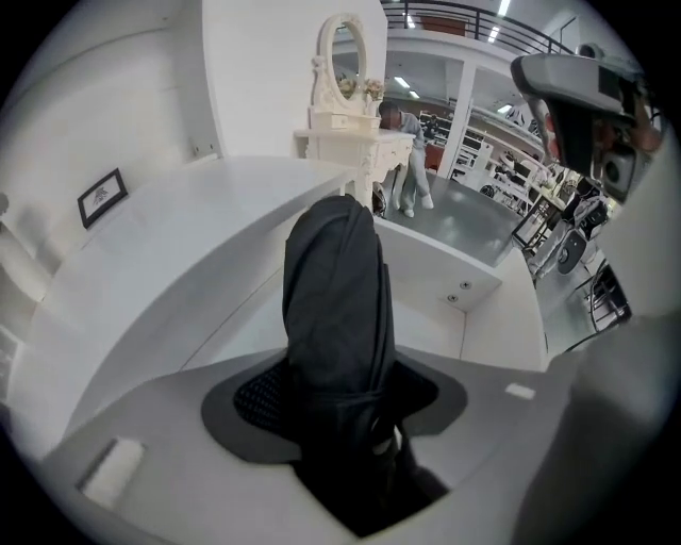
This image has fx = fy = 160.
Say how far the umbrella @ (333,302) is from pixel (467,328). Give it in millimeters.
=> The distance is about 208 millimeters.
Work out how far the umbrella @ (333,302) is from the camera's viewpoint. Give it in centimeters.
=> Estimated at 9 centimeters.
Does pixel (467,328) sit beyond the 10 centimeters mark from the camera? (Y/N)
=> Y.
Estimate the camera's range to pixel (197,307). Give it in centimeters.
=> The camera is 15 centimeters from pixel (197,307).
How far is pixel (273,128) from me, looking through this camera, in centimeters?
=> That's 58 centimeters.
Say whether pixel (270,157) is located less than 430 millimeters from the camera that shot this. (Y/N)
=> Y.
